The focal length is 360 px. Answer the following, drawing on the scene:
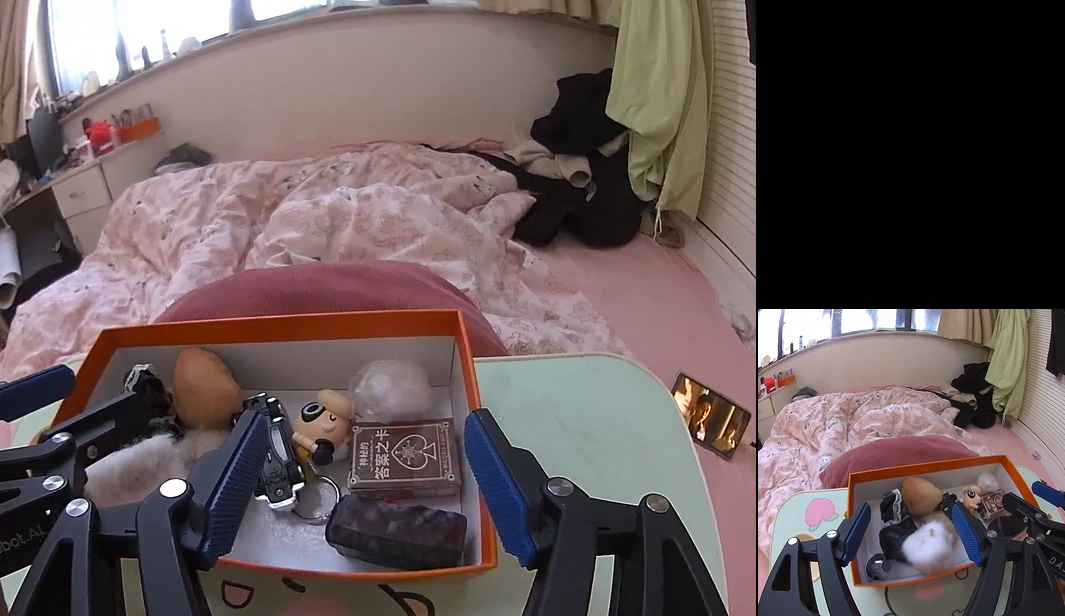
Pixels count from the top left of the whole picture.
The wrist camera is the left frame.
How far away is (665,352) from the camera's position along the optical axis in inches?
17.92

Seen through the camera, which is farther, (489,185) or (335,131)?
(335,131)

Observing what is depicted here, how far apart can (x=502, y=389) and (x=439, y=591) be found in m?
0.13

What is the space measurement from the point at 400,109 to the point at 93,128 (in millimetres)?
1216

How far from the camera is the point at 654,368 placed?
43.3 cm

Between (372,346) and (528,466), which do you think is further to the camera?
(372,346)

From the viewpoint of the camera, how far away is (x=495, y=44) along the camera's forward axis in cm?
94.1

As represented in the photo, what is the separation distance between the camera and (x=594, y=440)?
0.599 ft

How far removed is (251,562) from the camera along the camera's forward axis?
0.482 feet

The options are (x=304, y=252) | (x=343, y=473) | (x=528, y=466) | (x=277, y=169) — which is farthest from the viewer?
(x=277, y=169)

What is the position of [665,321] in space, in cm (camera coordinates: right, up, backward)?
(54.2, -1.8, -51.3)

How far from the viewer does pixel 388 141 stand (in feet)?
3.95

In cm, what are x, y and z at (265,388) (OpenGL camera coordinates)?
(-7.3, -5.2, -22.2)

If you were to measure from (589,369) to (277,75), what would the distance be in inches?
53.84

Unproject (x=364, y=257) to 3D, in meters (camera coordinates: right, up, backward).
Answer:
(-0.019, 0.079, -0.560)

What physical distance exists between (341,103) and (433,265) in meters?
0.96

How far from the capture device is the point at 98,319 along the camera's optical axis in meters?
0.55

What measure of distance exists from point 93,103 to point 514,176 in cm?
188.2

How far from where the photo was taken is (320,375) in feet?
0.70

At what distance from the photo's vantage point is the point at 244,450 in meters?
0.09

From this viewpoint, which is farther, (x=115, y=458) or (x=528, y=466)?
(x=115, y=458)

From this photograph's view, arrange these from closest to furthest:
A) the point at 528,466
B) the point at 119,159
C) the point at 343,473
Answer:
the point at 528,466 < the point at 343,473 < the point at 119,159

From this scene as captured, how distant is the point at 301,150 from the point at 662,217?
49.25 inches
